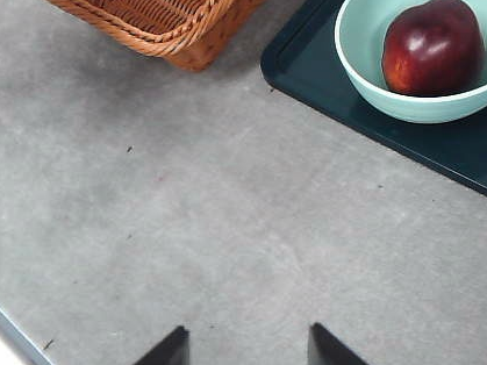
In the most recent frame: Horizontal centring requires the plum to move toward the left.
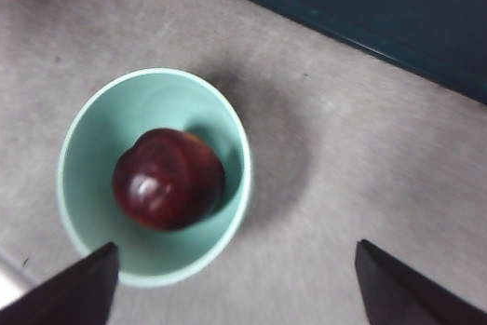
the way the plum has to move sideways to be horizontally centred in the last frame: right.
